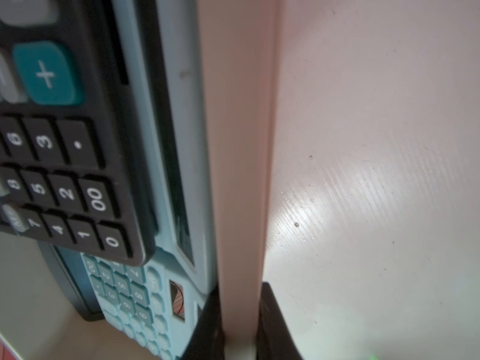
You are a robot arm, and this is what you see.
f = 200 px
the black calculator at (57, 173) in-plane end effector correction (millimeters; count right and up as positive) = [-79, +53]
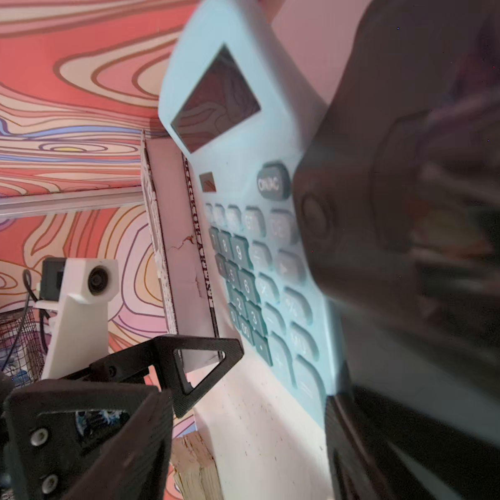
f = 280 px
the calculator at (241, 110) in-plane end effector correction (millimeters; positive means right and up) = [-5, +85]
